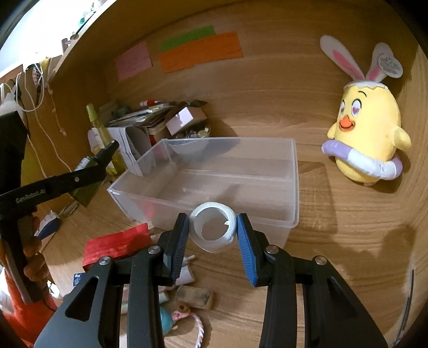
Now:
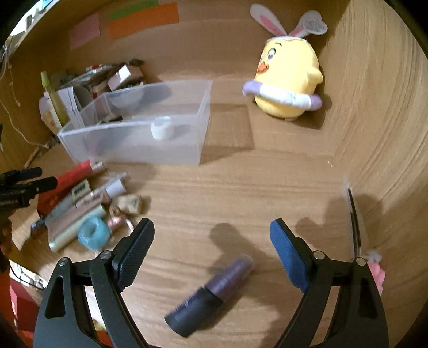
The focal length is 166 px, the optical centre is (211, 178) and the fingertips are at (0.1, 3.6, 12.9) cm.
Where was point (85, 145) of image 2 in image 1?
[142, 207]
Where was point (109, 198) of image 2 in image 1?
[173, 286]
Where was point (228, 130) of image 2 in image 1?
[310, 203]
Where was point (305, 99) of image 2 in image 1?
[392, 169]
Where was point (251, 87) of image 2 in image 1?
[335, 149]
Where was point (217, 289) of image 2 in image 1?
out of view
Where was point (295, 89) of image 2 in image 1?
[383, 156]
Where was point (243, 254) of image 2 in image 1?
out of view
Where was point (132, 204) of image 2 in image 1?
[202, 300]
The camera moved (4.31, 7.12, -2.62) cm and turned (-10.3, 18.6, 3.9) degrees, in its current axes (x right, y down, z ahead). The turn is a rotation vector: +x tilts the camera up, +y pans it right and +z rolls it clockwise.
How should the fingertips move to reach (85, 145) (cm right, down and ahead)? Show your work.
In image 1: (142, 207)
Lens distortion: too large to triangulate
Estimated depth ≈ 20.7 cm
Right of the camera ≈ -20.4 cm
Down from the camera ≈ -5.3 cm
Offset = (right, down, depth) - fingertips = (-20.4, -5.3, 20.7) - (0.1, 3.6, 12.9) = (-20.5, -8.9, 7.8) cm
Between the fingers? no
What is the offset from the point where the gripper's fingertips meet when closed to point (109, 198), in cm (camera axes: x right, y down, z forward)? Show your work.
In image 1: (173, 286)
Lens distortion: too large to triangulate
Estimated depth ≈ 17.8 cm
Right of the camera ≈ -12.7 cm
Down from the camera ≈ 2.6 cm
Offset = (right, down, depth) - fingertips = (-12.7, 2.6, 17.8) - (0.1, 3.6, 12.9) = (-12.8, -1.0, 4.9) cm
Between the fingers? no
